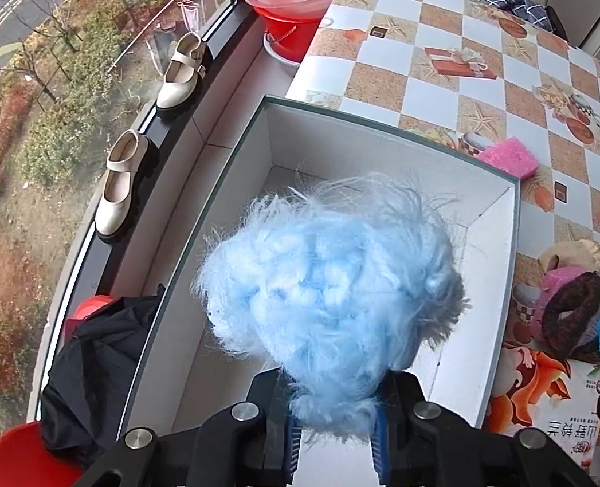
* **estimated 3D distance, the surface at x=207, y=411 to the surface at x=336, y=374:** 0.23 meters.
* **the surface at x=207, y=411 z distance from camera:** 0.26 meters.
* **viewer distance to the surface at x=102, y=247:** 0.70 meters.
* **depth at the surface at x=113, y=383:** 0.42 meters.
* **the surface at x=382, y=7 ↔ the surface at x=244, y=364 distance:** 0.50 meters.
* **the surface at x=336, y=374 camera distance:** 0.08 meters.
* **lens-to-surface at x=244, y=364 distance:** 0.28 meters.
* **greater camera distance (the surface at x=382, y=7, the surface at x=262, y=173):** The surface at x=382, y=7.
